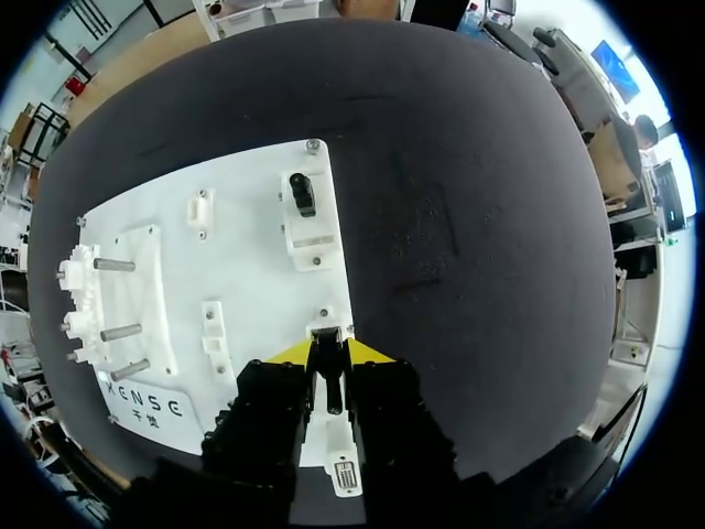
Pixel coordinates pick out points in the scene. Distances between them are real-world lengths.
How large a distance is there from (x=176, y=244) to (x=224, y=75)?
0.599 feet

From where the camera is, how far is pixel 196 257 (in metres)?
0.142

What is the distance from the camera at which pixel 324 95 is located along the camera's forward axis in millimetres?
166

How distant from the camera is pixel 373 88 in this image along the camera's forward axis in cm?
16.9

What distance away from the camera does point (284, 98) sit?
0.539 feet

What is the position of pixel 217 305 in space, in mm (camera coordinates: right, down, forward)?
(-82, 32, 139)

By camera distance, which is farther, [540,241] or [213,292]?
[540,241]

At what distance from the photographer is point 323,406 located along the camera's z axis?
0.137 meters

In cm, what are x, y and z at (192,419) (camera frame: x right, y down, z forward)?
(-12.2, 13.5, 12.9)

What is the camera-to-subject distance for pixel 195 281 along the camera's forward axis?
141mm

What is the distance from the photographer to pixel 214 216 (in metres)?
0.145

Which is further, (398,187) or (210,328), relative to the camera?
(398,187)

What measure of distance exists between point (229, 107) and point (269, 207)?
117 millimetres

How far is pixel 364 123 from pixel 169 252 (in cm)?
18.2

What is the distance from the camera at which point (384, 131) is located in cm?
16.5

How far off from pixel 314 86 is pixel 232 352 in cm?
22.5

